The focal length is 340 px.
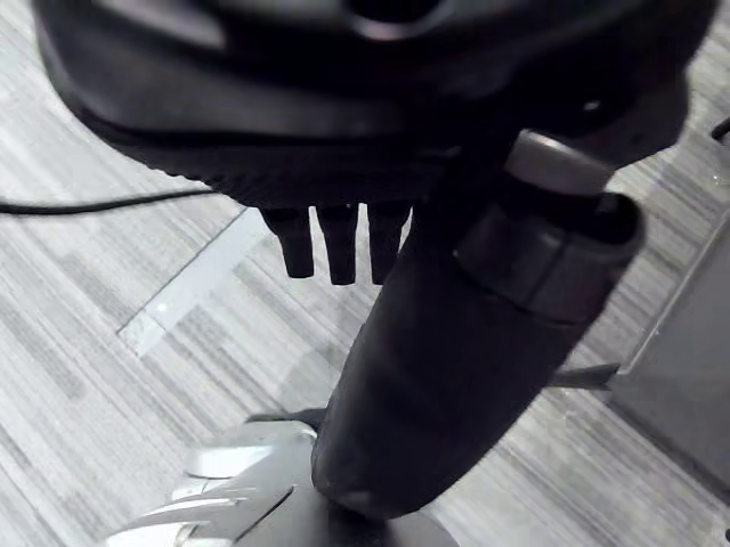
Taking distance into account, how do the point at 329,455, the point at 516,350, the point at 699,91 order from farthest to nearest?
the point at 699,91, the point at 329,455, the point at 516,350

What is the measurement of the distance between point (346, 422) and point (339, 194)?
4.6 centimetres

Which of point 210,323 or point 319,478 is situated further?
point 210,323

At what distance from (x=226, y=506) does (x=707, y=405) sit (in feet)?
1.155

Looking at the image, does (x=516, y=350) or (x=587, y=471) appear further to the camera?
(x=587, y=471)

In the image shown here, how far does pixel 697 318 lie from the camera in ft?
1.001

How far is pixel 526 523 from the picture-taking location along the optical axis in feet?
1.812

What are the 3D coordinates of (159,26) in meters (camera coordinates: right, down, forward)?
(-0.026, -0.031, 0.039)

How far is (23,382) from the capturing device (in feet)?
1.784

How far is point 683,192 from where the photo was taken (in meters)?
0.686

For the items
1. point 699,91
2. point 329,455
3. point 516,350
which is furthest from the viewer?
point 699,91

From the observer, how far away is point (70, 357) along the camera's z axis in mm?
556

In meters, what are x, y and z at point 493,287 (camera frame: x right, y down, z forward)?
(0.014, 0.000, 0.043)

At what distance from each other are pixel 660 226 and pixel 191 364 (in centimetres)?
89.4

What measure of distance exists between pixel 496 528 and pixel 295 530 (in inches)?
21.69

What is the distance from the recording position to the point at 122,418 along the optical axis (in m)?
0.543

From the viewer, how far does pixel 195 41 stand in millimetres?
37

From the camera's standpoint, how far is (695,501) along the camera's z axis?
0.581m

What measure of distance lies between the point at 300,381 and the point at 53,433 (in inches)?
15.11

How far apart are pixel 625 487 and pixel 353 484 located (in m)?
0.709

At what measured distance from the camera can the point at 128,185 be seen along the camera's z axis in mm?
621

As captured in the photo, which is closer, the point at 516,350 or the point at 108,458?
the point at 516,350

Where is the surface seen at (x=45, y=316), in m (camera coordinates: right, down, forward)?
(-0.555, 0.042, 0.567)
